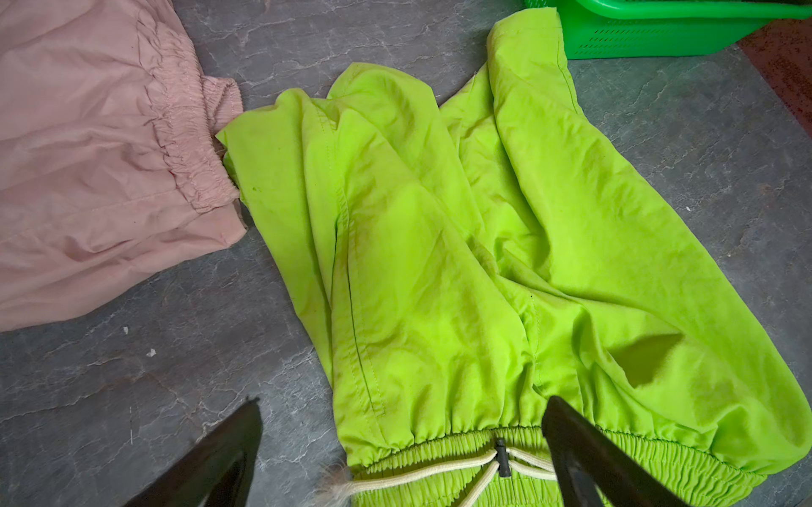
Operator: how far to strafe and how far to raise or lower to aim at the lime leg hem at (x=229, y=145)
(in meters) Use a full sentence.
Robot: Along its own axes, the gripper should go toward the lime leg hem at (x=229, y=145) by 0.15m left and 0.05m up.
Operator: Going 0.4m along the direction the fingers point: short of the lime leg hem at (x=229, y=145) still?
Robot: No.
